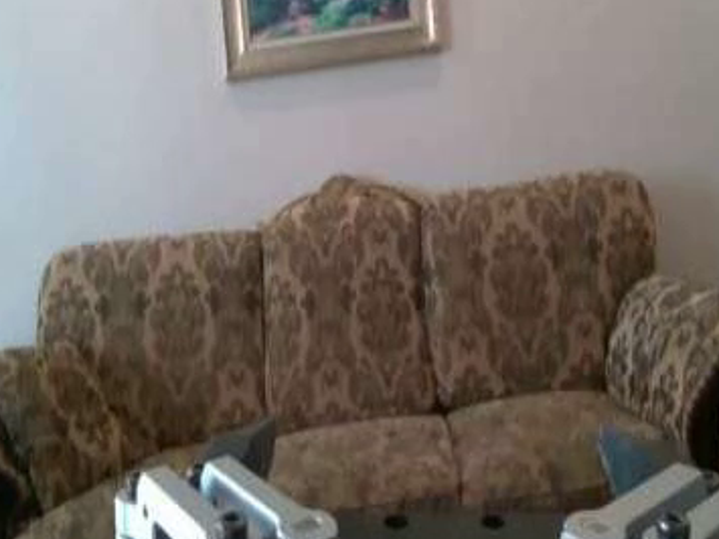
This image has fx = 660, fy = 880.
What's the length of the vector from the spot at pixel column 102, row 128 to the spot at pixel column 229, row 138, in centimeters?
It comes to 47.8 centimeters.
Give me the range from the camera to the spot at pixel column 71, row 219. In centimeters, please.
It's 250.0 centimeters away.
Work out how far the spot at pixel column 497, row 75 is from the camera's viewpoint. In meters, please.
That's 2.393 meters.
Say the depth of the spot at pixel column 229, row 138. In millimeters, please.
I'd say 2461 millimeters.
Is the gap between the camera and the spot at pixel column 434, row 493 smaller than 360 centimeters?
yep
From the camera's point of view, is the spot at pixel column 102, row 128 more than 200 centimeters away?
yep
